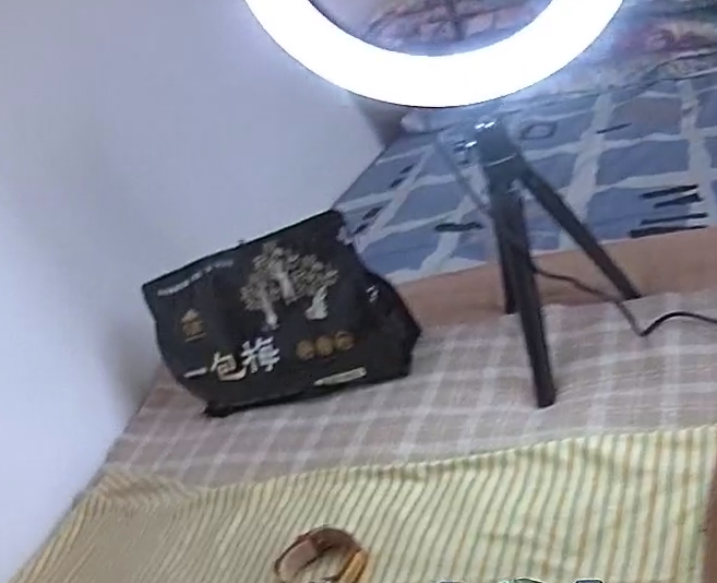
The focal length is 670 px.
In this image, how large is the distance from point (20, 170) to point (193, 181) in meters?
0.27

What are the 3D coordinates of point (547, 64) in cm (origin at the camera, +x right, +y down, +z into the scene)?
(10.8, -14.4, 38.9)

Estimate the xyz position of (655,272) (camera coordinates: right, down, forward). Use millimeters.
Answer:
(247, -22, 530)

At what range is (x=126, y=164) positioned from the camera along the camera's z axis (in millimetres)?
803

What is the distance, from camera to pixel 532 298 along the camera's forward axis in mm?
465

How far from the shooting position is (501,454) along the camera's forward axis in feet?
1.39

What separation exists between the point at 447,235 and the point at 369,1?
798mm

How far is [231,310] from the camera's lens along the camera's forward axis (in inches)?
23.84

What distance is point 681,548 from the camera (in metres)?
0.30

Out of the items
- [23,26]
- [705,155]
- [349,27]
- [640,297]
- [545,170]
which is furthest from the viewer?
[545,170]

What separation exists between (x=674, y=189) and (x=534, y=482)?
1.462ft

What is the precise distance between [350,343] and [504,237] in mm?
169

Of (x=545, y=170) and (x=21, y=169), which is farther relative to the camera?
(x=545, y=170)

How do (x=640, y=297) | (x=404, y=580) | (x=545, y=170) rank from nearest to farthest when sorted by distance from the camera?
1. (x=404, y=580)
2. (x=640, y=297)
3. (x=545, y=170)

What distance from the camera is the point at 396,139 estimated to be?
1328 mm

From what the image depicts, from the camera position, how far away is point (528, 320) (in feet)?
1.53

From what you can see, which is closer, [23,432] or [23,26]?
[23,432]

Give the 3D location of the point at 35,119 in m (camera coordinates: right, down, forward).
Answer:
(-0.376, -0.209, 0.694)

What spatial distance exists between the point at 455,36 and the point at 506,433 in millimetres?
270

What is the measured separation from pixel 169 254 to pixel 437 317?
1.295 feet

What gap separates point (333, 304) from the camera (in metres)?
0.56

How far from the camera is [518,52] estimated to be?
15.38 inches

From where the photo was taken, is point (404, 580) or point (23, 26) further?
point (23, 26)
